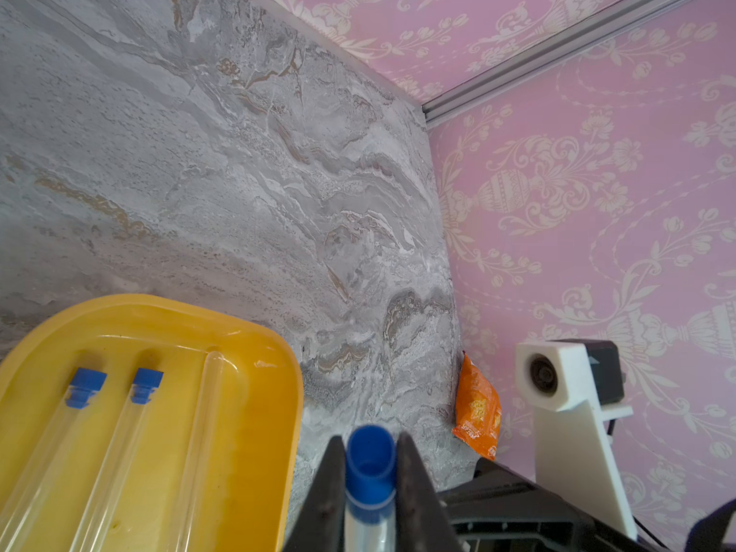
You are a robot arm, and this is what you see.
Prompt: Estimate the camera's range to the orange snack packet at x=477, y=411.
Options: 54 centimetres | 109 centimetres
Response: 54 centimetres

Prompt: Could you estimate how far the spot at x=448, y=48 is from the camera?
Options: 54 centimetres | 439 centimetres | 218 centimetres | 108 centimetres
Response: 54 centimetres

Prompt: Is it more than 31 centimetres from the camera to the spot at x=560, y=265?
Options: No | Yes
Response: Yes

Prompt: Who's farther from the camera here, the spot at x=353, y=478 or the spot at x=651, y=190?
Options: the spot at x=651, y=190 | the spot at x=353, y=478
Response: the spot at x=651, y=190

Prompt: Is the distance from the camera to the spot at x=27, y=138 greater than the distance to the spot at x=614, y=155?
Options: No | Yes
Response: No

Prompt: Guess how far the spot at x=715, y=28 is from the lens.
Options: 211 centimetres | 45 centimetres | 20 centimetres | 97 centimetres
Response: 45 centimetres

Prompt: The orange snack packet at x=477, y=411 to the spot at x=715, y=28, how far?
Options: 64 centimetres | 222 centimetres | 119 centimetres
Response: 64 centimetres

Prompt: Can you estimate how far the spot at x=651, y=190 is from the spot at x=27, y=138?
Options: 73 centimetres | 110 centimetres
Response: 73 centimetres

